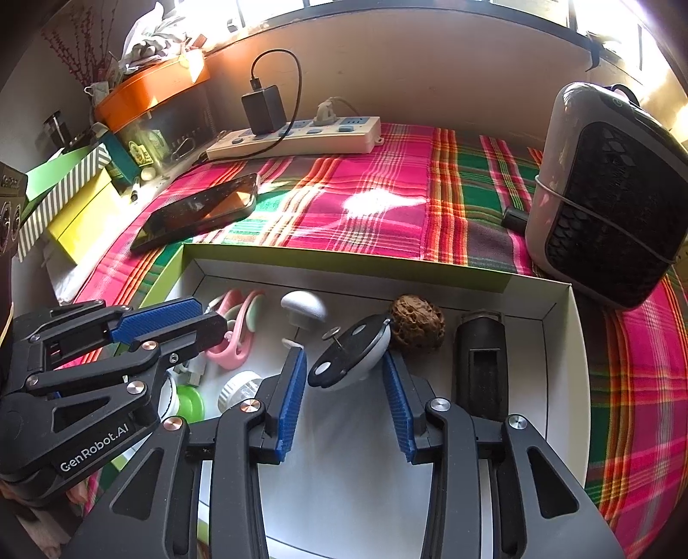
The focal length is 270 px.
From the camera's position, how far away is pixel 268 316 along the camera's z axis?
0.16 metres

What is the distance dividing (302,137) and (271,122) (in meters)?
0.06

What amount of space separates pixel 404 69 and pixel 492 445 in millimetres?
441

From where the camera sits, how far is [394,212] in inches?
7.89

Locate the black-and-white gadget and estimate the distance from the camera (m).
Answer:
[351, 357], 0.103 m

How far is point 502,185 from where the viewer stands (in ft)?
0.71

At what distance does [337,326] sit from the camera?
144 mm

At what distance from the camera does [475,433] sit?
0.06m

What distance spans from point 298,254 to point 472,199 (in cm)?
16.5

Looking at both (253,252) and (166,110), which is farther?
(166,110)

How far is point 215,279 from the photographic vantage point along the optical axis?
181 millimetres

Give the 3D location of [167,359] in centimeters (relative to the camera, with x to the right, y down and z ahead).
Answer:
(-7.6, 3.1, 9.4)

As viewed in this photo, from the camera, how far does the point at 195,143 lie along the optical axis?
42.5 cm

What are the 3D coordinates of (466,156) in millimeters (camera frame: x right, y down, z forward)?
(144, -153, 255)

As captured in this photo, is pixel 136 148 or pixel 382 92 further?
pixel 136 148

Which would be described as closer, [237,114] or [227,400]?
[227,400]

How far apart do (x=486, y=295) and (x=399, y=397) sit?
75 millimetres

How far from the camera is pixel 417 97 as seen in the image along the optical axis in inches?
12.42
